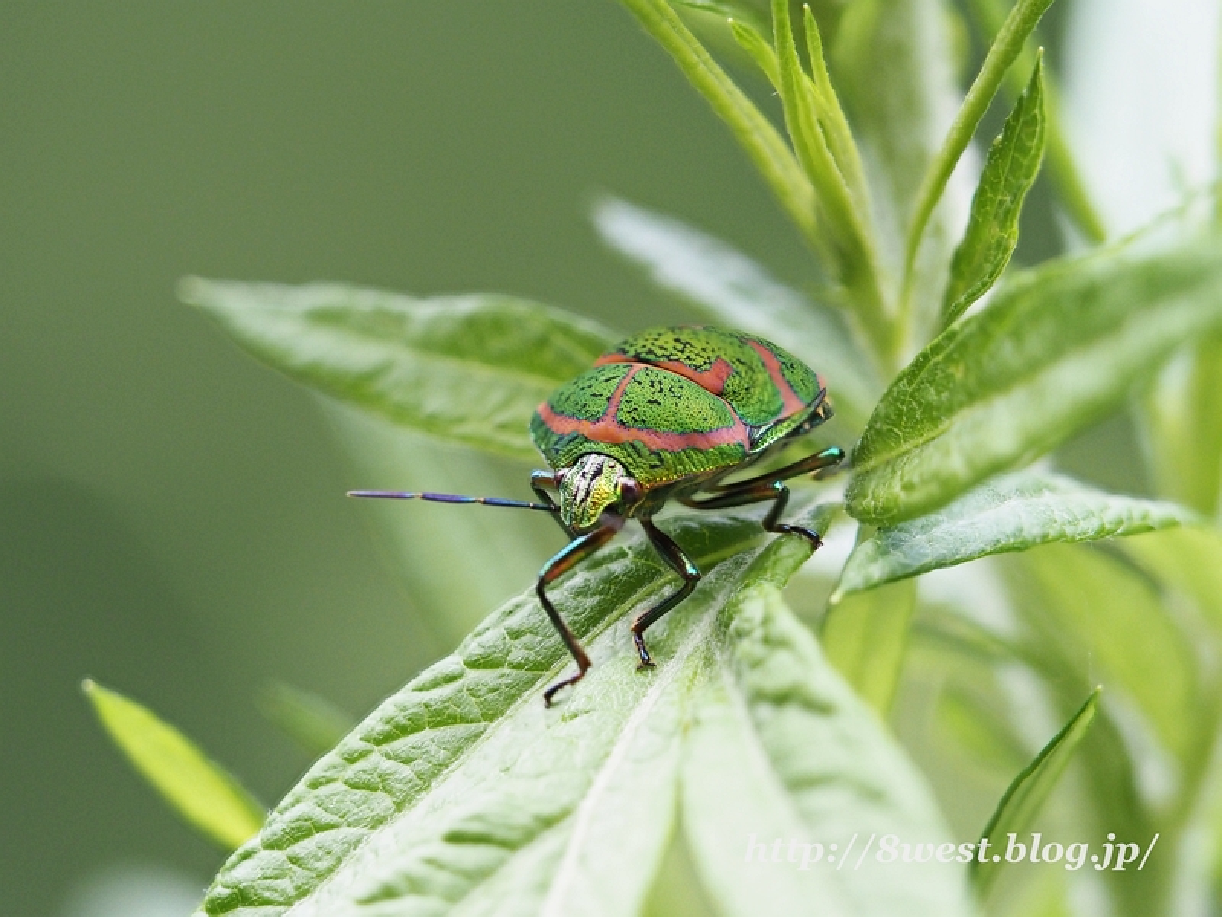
Q: Checking: how far is the green leaf at pixel (411, 353) from my camera right now? Roughly is fine. Answer in a sentence.
A: In camera coordinates, the green leaf at pixel (411, 353) has a depth of 3 inches.
